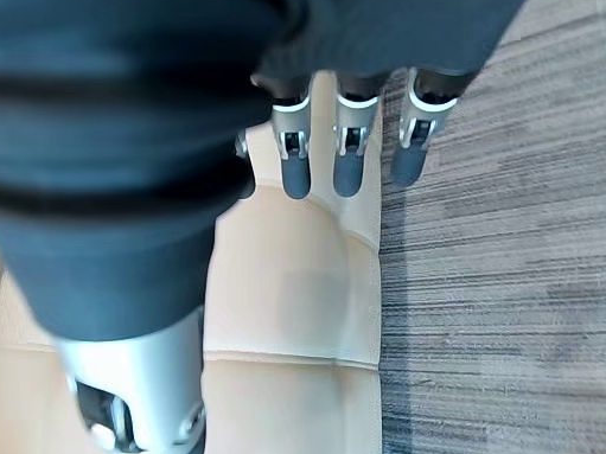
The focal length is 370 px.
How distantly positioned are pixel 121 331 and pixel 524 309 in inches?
26.59

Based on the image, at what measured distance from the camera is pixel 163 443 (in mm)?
86

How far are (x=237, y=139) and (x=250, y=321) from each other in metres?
0.295

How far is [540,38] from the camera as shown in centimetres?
77.4

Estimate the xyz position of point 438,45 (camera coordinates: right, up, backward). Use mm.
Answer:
(27, 37, -84)

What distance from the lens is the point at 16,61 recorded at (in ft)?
0.141

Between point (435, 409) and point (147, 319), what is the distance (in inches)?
26.05

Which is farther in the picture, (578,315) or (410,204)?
(410,204)

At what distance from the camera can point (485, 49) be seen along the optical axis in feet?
0.320

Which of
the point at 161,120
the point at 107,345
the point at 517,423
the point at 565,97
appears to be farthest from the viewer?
the point at 565,97

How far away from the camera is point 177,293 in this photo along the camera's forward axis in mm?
68

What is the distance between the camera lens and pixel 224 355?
33.7cm

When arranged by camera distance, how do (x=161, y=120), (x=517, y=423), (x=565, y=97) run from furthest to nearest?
1. (x=565, y=97)
2. (x=517, y=423)
3. (x=161, y=120)

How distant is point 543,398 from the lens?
0.560m

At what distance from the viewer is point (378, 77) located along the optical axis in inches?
5.41

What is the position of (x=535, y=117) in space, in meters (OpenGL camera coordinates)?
(0.407, 0.188, -0.719)

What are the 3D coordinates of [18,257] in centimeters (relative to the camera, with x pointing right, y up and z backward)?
(-4.7, -0.5, -5.8)

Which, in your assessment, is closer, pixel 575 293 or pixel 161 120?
pixel 161 120

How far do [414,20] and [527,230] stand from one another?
26.64 inches

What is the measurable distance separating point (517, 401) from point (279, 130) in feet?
2.006

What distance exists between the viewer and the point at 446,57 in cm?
8.9
